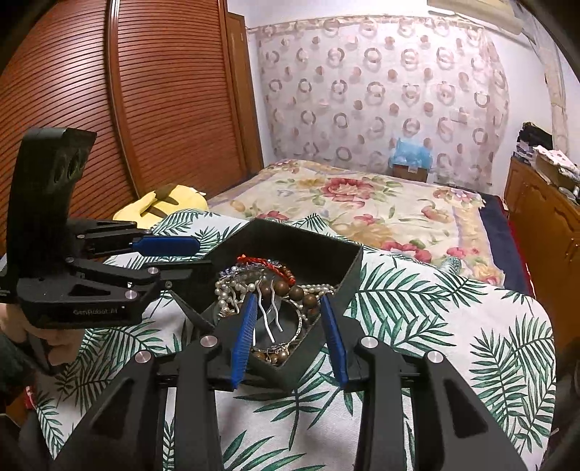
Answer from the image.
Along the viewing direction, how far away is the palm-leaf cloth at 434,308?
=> 18.2 cm.
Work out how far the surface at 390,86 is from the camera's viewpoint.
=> 135.9 cm.
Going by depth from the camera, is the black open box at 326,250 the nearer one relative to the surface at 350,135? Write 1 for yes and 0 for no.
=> 1
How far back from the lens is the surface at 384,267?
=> 23.7 cm.
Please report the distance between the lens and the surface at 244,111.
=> 121.5 cm.
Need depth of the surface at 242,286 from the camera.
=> 21.1 cm.
